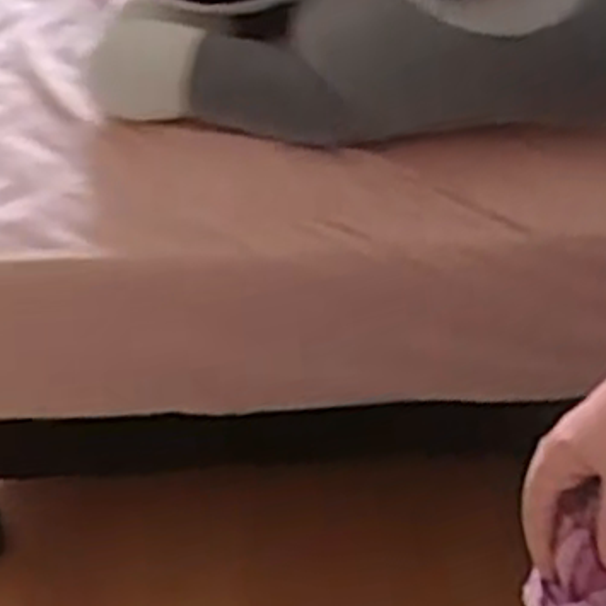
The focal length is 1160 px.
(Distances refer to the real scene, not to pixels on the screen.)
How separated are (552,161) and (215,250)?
0.317 m

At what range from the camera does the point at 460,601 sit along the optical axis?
1.343m

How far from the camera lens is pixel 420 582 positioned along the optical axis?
136.0 cm

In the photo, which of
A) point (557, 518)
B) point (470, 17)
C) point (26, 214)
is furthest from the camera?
point (26, 214)

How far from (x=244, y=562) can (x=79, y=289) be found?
0.474 meters

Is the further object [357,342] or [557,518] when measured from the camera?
[357,342]

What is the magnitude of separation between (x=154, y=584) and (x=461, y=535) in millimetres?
382

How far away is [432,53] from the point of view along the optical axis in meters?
0.980

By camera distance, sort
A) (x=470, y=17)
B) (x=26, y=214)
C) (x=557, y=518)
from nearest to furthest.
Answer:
(x=557, y=518)
(x=470, y=17)
(x=26, y=214)

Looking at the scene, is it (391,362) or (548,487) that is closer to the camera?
(548,487)

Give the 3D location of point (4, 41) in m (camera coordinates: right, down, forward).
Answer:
(-0.330, -0.289, 1.306)

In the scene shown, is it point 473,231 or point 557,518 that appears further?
point 473,231

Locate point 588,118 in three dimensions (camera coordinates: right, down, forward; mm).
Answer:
(249, -162, 998)

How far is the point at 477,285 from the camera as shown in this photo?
103.5cm

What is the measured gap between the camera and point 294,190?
105.7 centimetres

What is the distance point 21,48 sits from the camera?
129.1cm

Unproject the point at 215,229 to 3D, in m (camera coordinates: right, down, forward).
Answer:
(-0.080, -0.068, 1.079)

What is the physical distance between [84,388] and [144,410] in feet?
0.210

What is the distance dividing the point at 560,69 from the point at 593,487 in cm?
46.8

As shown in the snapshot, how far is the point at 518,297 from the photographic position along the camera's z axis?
1038mm

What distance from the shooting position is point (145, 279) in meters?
1.091

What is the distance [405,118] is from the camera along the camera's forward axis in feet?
3.344

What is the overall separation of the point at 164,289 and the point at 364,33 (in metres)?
0.304
